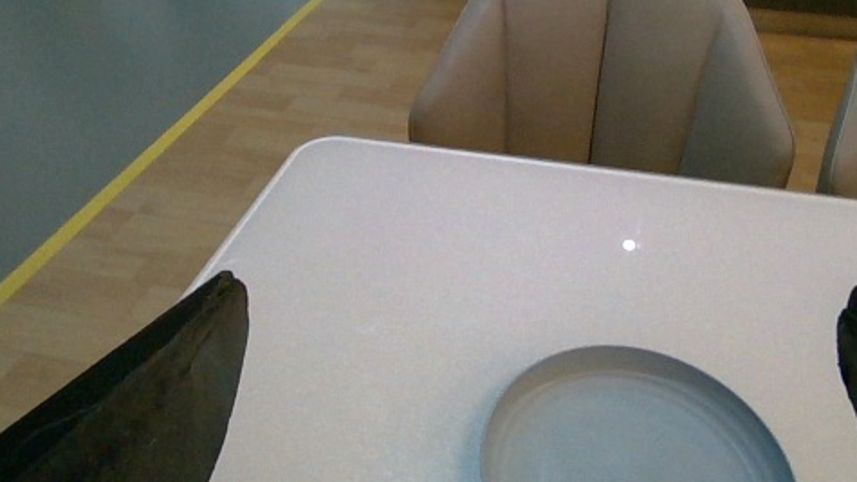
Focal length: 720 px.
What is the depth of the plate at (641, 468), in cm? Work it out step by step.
Physical size ≈ 19.8 cm
Edge pixels: (482, 460), (785, 460)
Size in pixels = 785 - 482 = 303 px
Distance = focal length * physical size / size in pixels = 720 * 19.8 / 303 = 47.0 cm
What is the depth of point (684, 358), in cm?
56.9
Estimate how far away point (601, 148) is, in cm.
96.4
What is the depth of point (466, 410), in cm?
52.2
